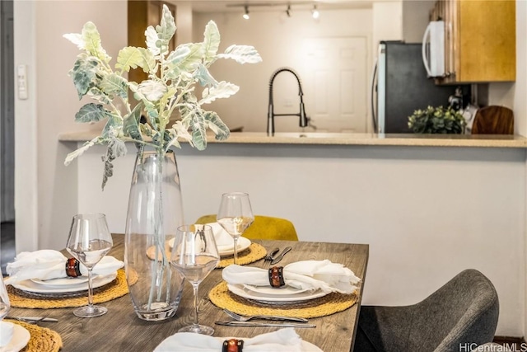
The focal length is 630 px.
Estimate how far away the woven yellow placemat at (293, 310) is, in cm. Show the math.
Endpoints: (208, 295), (352, 306)
Real size ≈ 32.4 cm
Apparent size = sqrt((352 - 208)^2 + (306 - 295)^2) = 144 px
Distance = focal length * real size / apparent size = 630 * 32.4 / 144 = 141.8 cm
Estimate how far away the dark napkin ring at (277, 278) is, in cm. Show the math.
Endpoints: (276, 266), (276, 288)
Real size ≈ 5.1 cm
Apparent size = 288 - 266 = 22 px
Distance = focal length * real size / apparent size = 630 * 5.1 / 22 = 146.0 cm
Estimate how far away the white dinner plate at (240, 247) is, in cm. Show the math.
Endpoints: (218, 253), (250, 240)
Real size ≈ 10.4 cm
Apparent size = sqrt((250 - 218)^2 + (253 - 240)^2) = 35 px
Distance = focal length * real size / apparent size = 630 * 10.4 / 35 = 187.2 cm
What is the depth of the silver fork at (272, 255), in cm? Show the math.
Endpoints: (263, 260), (279, 249)
Real size ≈ 5.7 cm
Apparent size = sqrt((279 - 263)^2 + (260 - 249)^2) = 19 px
Distance = focal length * real size / apparent size = 630 * 5.7 / 19 = 189.0 cm
